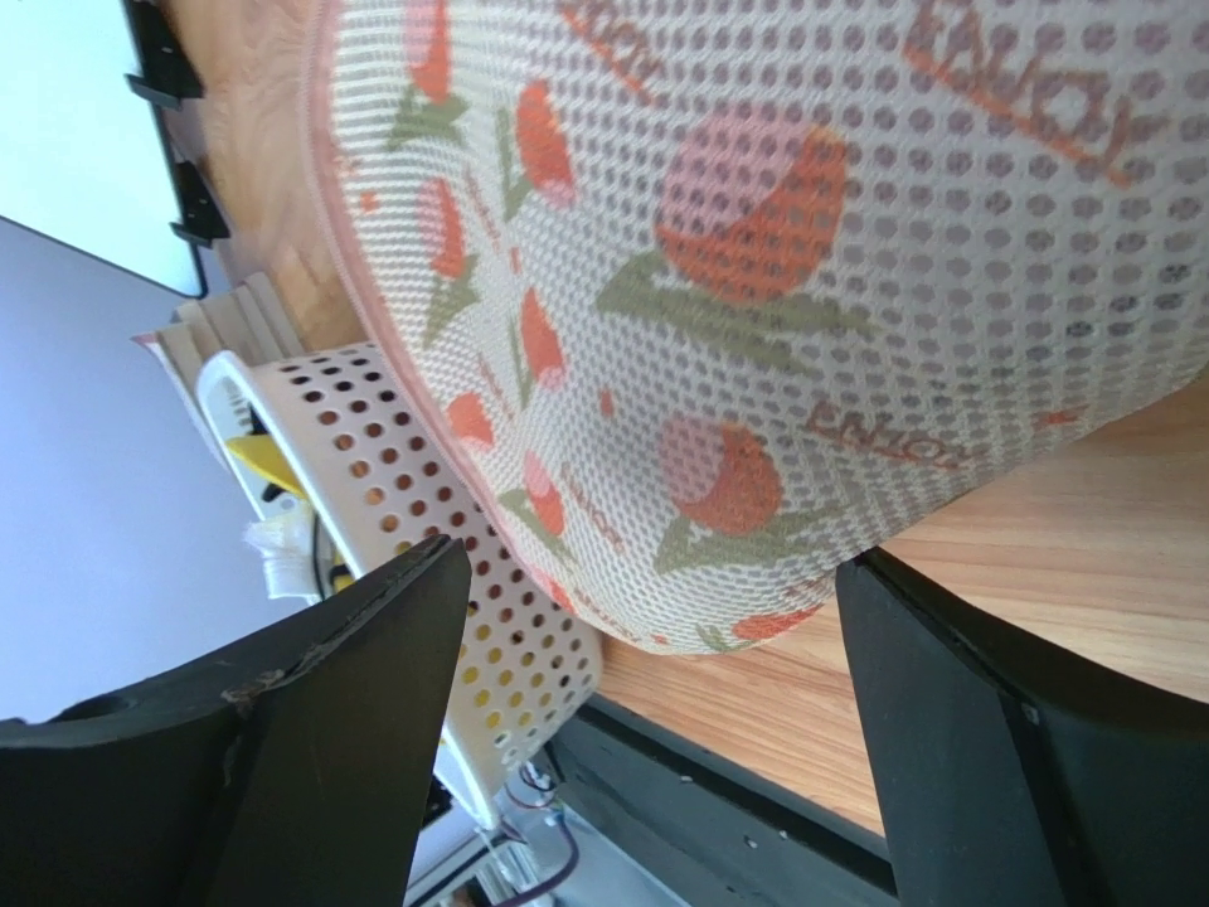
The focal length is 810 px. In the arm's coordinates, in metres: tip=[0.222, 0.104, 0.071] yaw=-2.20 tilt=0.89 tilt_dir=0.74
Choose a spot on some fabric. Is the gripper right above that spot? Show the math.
Fabric: at (883, 250)
Spot straight below the gripper: (865, 409)
Gap right in the picture ≈ 0.027 m
Gap up in the picture ≈ 0.064 m
Picture right, in the arm's axes = (cos(yaw), sin(yaw)) = (cos(-2.20), sin(-2.20)) = (-0.589, -0.808)
Picture up, in the arm's axes = (-sin(yaw), cos(yaw)) = (0.808, -0.589)
Move = gap right × picture right + gap up × picture up = 0.027 × (-0.589, -0.808) + 0.064 × (0.808, -0.589) = (0.036, -0.060) m
Goal = tip + move = (0.222, 0.104) + (0.036, -0.060) = (0.258, 0.044) m
Distance to move = √(0.036² + (-0.060)²) = 0.070 m
Lined up (within 0.02 m)? 0.070 ≥ 0.02, so no
